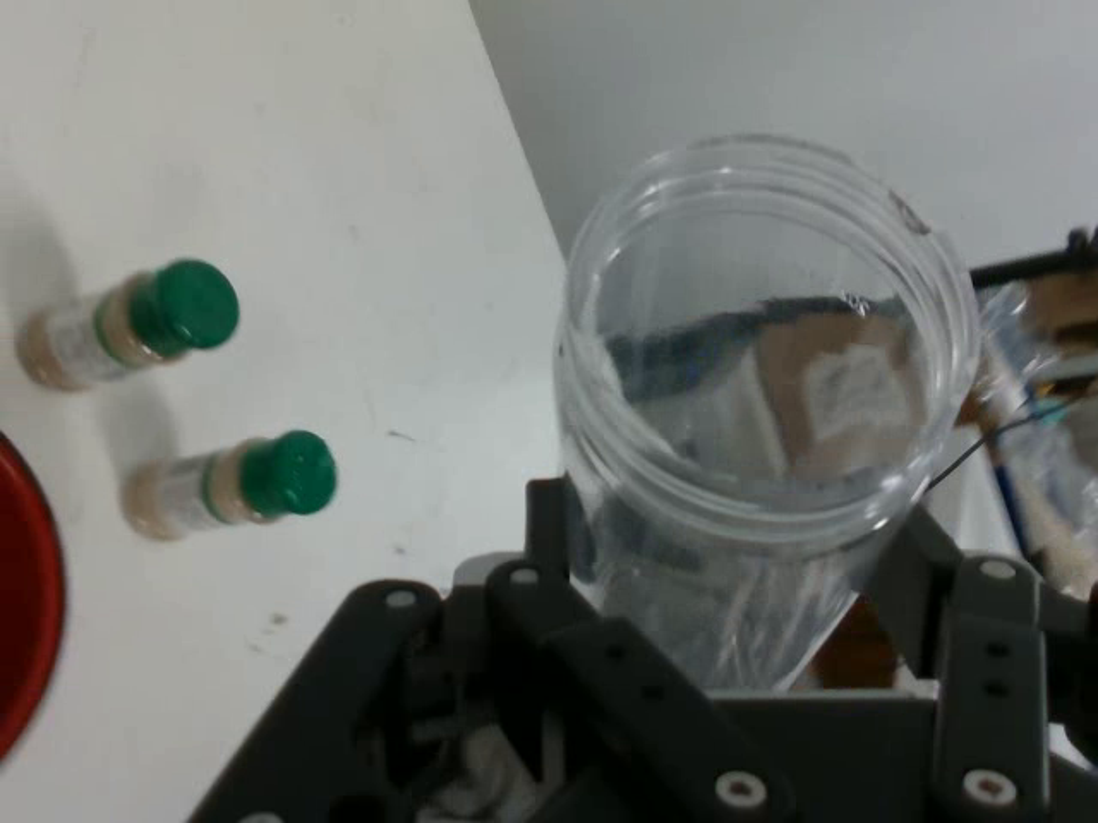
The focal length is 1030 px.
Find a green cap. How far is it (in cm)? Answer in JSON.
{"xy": [184, 309], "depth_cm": 40.0}
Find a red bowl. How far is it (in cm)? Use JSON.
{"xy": [31, 582], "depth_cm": 38.2}
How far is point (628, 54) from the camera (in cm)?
103.1
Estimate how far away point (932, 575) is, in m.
0.157
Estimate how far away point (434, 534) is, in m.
0.651
